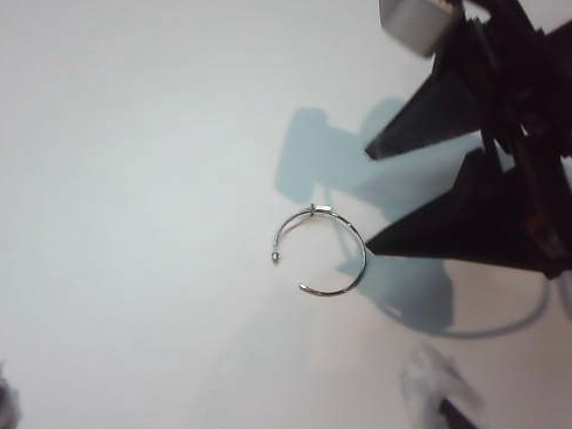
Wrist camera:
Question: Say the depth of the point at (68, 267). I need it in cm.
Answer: Looks like 28.3 centimeters.

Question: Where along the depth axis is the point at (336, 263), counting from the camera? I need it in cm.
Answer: Roughly 31.5 centimeters.

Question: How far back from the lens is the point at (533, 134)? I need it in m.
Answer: I'd say 0.233 meters.

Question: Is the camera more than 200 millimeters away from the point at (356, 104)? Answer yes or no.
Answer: yes

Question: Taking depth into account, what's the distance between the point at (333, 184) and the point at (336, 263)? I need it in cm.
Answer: Somewhere around 5.8 centimeters.

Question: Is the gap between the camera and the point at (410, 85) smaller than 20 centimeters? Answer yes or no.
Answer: no

